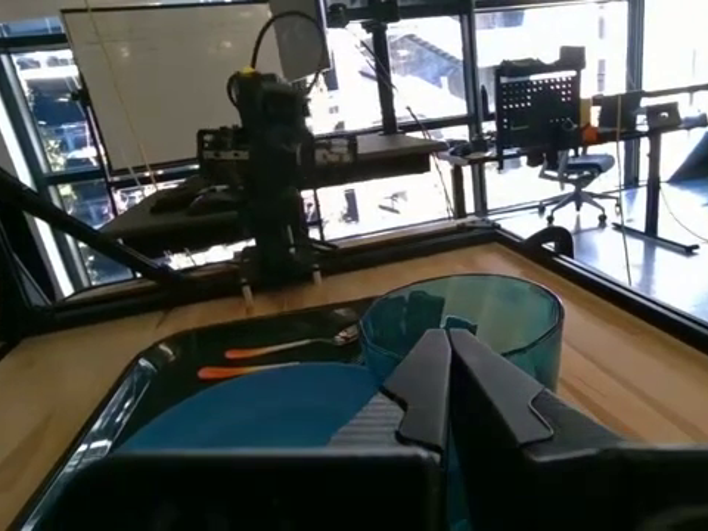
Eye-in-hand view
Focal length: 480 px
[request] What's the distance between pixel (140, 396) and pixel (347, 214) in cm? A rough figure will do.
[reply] 281 centimeters.
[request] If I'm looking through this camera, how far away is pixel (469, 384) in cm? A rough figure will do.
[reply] 8 centimeters.
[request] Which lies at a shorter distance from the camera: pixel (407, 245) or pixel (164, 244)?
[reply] Pixel (407, 245).
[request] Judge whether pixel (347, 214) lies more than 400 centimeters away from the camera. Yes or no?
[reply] No.
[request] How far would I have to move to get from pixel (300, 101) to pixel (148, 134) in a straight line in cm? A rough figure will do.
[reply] 250 centimeters.
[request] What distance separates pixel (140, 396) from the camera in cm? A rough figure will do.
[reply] 46 centimeters.
